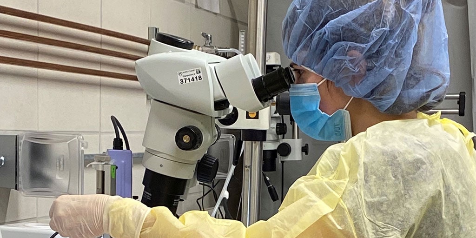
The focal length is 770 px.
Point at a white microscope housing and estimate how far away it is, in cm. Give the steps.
Position in the image: (193, 108)
Edge pixels: (142, 201), (237, 56)
Span in pixels = √((237 - 142)² + (201 - 56)²) = 173 px
Real span ≈ 32.5 cm
Distance from the camera = focal length · real span / span in pixels = 770 · 32.5 / 173 = 144.7 cm
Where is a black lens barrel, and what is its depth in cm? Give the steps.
Position in the image: (273, 83)
Edge pixels: (255, 93), (292, 73)
Span in pixels = √((292 - 255)² + (93 - 73)²) = 42 px
Real span ≈ 7.7 cm
Distance from the camera = focal length · real span / span in pixels = 770 · 7.7 / 42 = 141.2 cm
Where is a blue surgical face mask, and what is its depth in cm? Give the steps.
Position in the image: (317, 116)
Edge pixels: (289, 90), (346, 139)
Span in pixels = √((346 - 289)² + (139 - 90)²) = 75 px
Real span ≈ 15.3 cm
Distance from the camera = focal length · real span / span in pixels = 770 · 15.3 / 75 = 157.1 cm
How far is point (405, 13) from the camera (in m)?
1.397
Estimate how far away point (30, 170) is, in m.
1.665
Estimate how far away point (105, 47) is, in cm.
195.9
